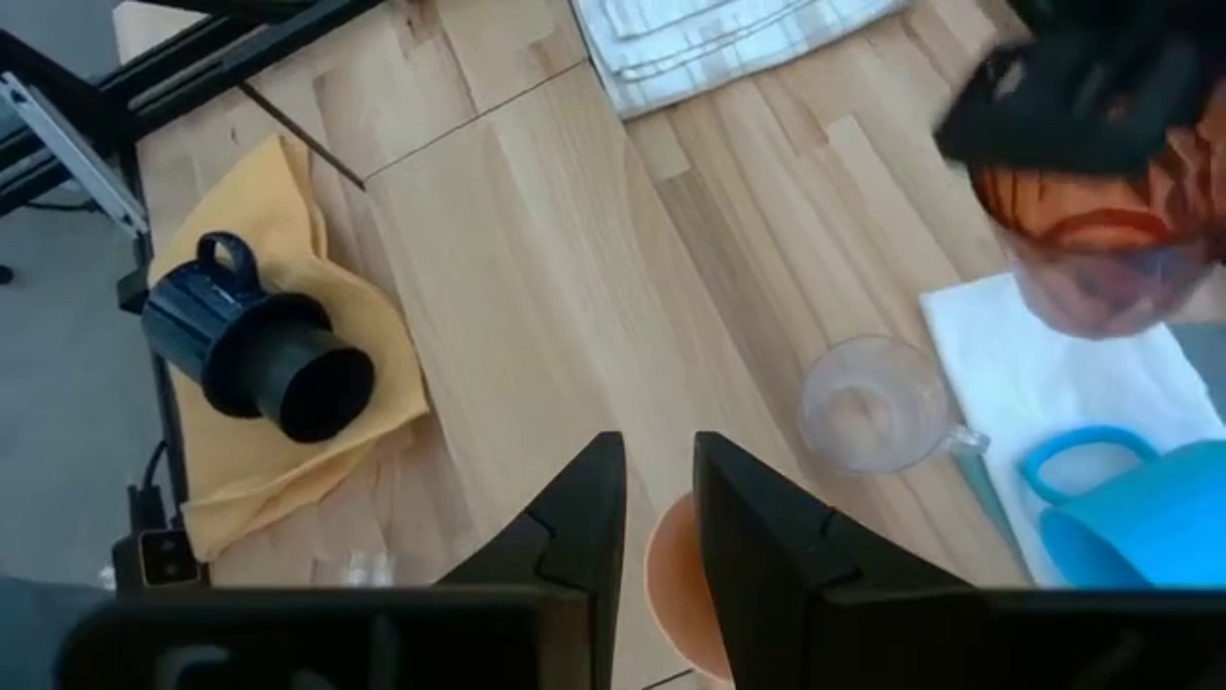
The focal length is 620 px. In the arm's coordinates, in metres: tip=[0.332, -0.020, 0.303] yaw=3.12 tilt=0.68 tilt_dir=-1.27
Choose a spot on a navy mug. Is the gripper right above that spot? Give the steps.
Navy mug: pixel (207, 315)
Spot straight below the gripper: (744, 506)
Gap right in the picture: about -0.350 m
Gap up in the picture: about 0.125 m
Picture right, in the arm's axes = (cos(yaw), sin(yaw)) = (cos(3.12), sin(3.12)) = (-1.000, 0.022)
Picture up, in the arm's axes = (-sin(yaw), cos(yaw)) = (-0.022, -1.000)
Move = gap right * picture right + gap up * picture up = -0.350 * (-1.000, 0.022) + 0.125 * (-0.022, -1.000) = (0.347, -0.133) m
Goal = tip + move = (0.332, -0.020) + (0.347, -0.133) = (0.679, -0.153) m
Distance to move = sqrt(0.347^2 + (-0.133)^2) = 0.372 m
Lined up (within 0.02 m)? 0.372 >= 0.02, so no
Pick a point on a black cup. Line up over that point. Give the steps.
Black cup: pixel (313, 376)
Spot straight below the gripper: (744, 506)
Gap right in the picture: about -0.298 m
Gap up in the picture: about 0.092 m
Picture right, in the arm's axes = (cos(yaw), sin(yaw)) = (cos(3.12), sin(3.12)) = (-1.000, 0.022)
Picture up, in the arm's axes = (-sin(yaw), cos(yaw)) = (-0.022, -1.000)
Move = gap right * picture right + gap up * picture up = -0.298 * (-1.000, 0.022) + 0.092 * (-0.022, -1.000) = (0.296, -0.099) m
Goal = tip + move = (0.332, -0.020) + (0.296, -0.099) = (0.628, -0.119) m
Distance to move = sqrt(0.296^2 + (-0.099)^2) = 0.312 m
Lined up already (within 0.02 m)? 0.312 >= 0.02, so no
